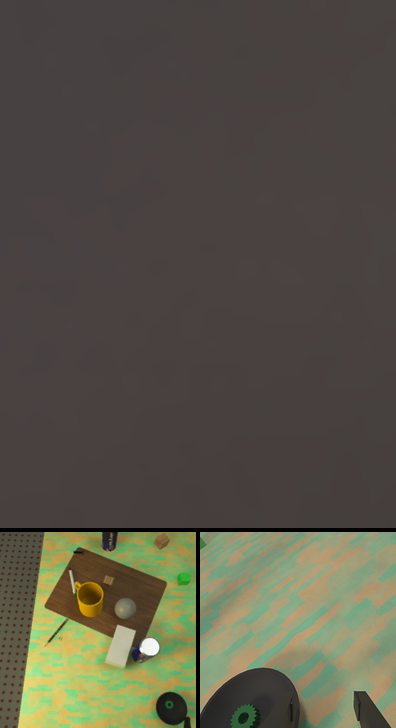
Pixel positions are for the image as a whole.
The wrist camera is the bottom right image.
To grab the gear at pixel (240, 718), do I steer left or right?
left
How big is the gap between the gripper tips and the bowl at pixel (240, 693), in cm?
8.9 centimeters
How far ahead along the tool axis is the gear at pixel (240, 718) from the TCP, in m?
0.027 meters
